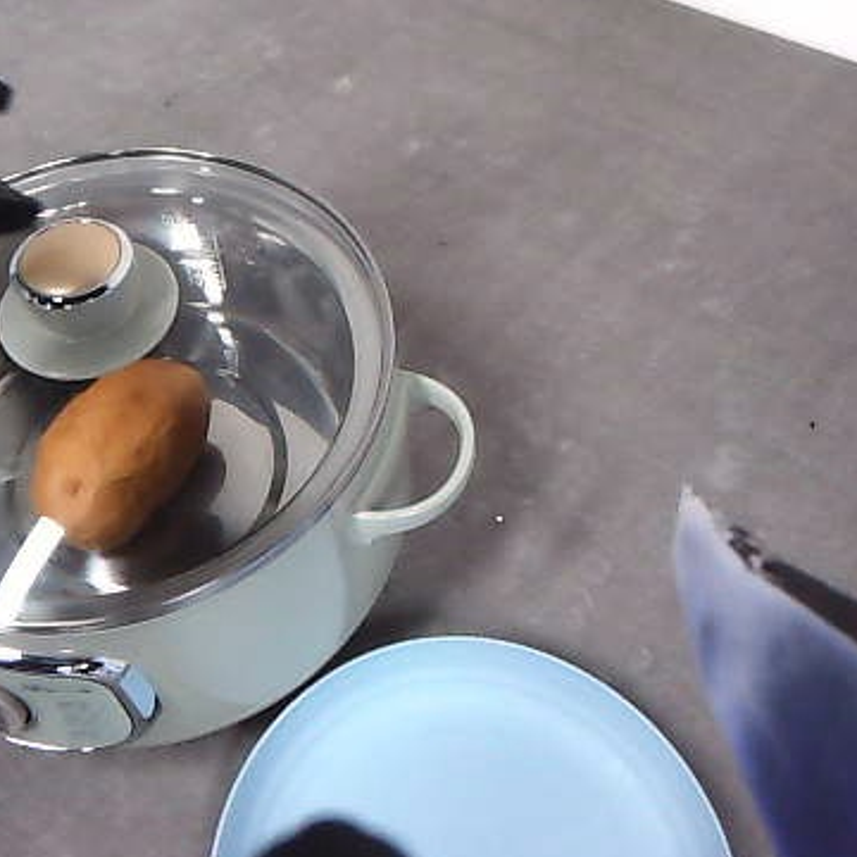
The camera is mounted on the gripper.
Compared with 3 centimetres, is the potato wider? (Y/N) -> Y
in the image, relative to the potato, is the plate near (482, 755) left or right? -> right
